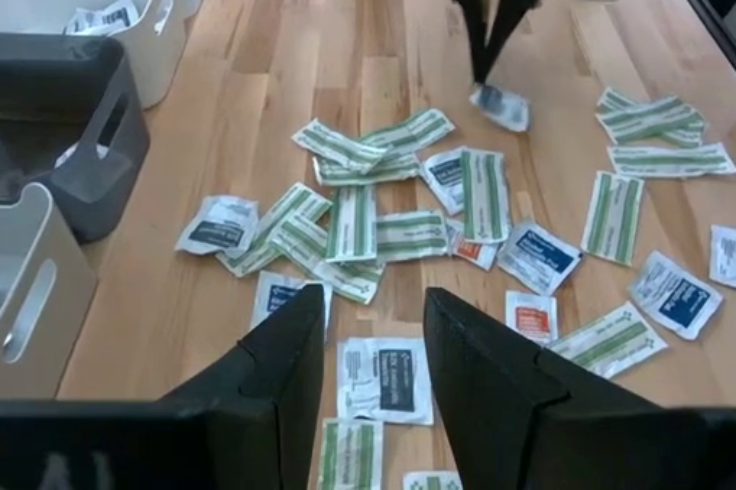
If a vertical line swept across the image from left to right, which would it hit last: the white packet @ (385, 383) or the green-and-white strip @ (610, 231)? the green-and-white strip
Discarding the one that sits lower in the picture, which of the white packet @ (385, 383) or the green-and-white strip is kept? the green-and-white strip
Consider two statements: the green-and-white strip is to the right of the white packet @ (385, 383), and the green-and-white strip is to the left of the white packet @ (385, 383). Which statement fails, the first claim or the second claim? the second claim
Which half of the picture would contain the part of the white bin @ (6, 243), left or right, after a flip that keeps the top and bottom edges where they are? right
Which vertical edge of the picture, right or left, is furthest from the white bin @ (6, 243)? right
